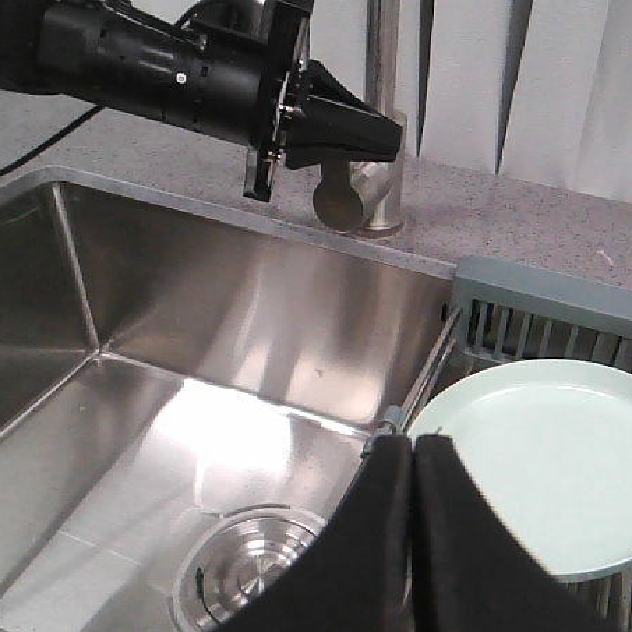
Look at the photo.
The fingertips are 19 centimetres off the countertop.
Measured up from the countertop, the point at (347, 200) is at 5 centimetres.
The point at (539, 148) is 3 centimetres above the countertop.
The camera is 28 centimetres above the countertop.
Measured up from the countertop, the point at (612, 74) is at 11 centimetres.
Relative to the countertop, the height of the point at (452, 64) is 10 centimetres.
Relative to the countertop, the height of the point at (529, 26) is 14 centimetres.
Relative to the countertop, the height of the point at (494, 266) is 0 centimetres.
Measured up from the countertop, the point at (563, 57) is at 12 centimetres.
